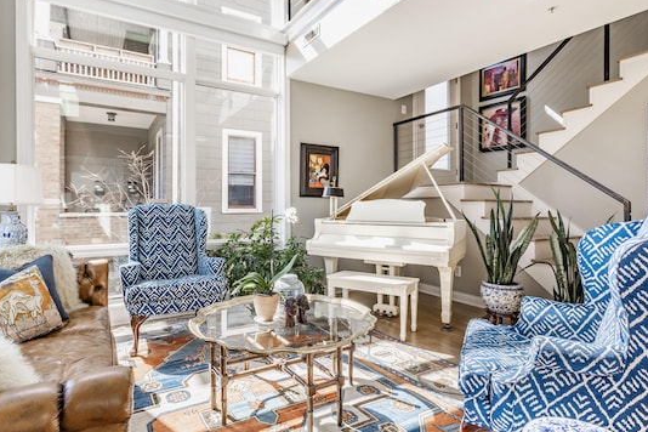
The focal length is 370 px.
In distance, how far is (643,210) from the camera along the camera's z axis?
139 inches

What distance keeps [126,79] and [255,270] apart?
7.68ft

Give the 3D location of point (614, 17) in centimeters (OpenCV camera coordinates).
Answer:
(245, -168, 313)

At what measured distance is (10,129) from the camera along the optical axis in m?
3.14

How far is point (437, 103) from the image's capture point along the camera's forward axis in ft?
19.1

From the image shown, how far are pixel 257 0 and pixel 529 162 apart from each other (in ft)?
12.3

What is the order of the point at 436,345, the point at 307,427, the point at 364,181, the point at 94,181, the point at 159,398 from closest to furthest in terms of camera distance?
the point at 307,427 < the point at 159,398 < the point at 436,345 < the point at 94,181 < the point at 364,181

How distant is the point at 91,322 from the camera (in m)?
2.20

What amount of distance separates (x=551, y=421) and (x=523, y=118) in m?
4.79

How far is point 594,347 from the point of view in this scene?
4.32 ft

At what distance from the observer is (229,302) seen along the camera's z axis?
2.46 meters

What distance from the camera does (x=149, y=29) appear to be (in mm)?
3800

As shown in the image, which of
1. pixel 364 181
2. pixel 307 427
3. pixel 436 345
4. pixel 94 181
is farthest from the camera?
pixel 364 181

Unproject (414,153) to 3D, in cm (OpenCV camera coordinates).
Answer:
(137, -95, 564)

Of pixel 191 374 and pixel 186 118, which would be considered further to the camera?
pixel 186 118

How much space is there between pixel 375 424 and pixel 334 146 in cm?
364

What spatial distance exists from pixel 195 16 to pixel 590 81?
14.9 feet

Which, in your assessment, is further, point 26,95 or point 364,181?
point 364,181

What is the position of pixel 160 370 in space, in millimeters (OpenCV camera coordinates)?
(-1106, 1045, 2561)

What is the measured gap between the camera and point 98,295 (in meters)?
2.59

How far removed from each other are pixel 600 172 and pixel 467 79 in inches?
100

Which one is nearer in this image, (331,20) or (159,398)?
(159,398)

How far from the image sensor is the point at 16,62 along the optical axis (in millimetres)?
3149
